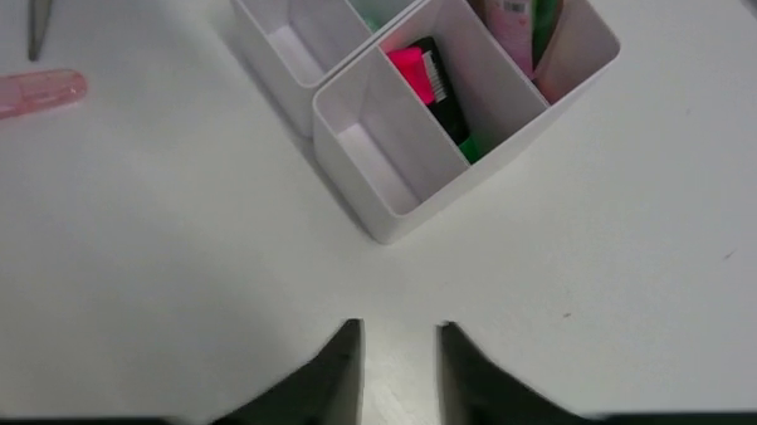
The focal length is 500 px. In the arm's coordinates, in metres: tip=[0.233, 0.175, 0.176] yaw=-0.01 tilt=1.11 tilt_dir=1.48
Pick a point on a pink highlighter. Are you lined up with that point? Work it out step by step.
Pink highlighter: at (25, 93)
Where the gripper would land, going straight down: (350, 359)
Gap right in the picture ≈ -0.223 m
Gap up in the picture ≈ 0.173 m
Picture right, in the arm's axes = (cos(yaw), sin(yaw)) = (cos(-0.01), sin(-0.01)) = (1.000, -0.010)
Picture up, in the arm's axes = (-sin(yaw), cos(yaw)) = (0.010, 1.000)
Move = gap right × picture right + gap up × picture up = -0.223 × (1.000, -0.010) + 0.173 × (0.010, 1.000) = (-0.221, 0.175) m
New position = tip + move = (0.233, 0.175) + (-0.221, 0.175) = (0.012, 0.350) m
Distance to move = √((-0.221)² + 0.175²) = 0.282 m
Lined up (within 0.02 m)? 0.282 ≥ 0.02, so no
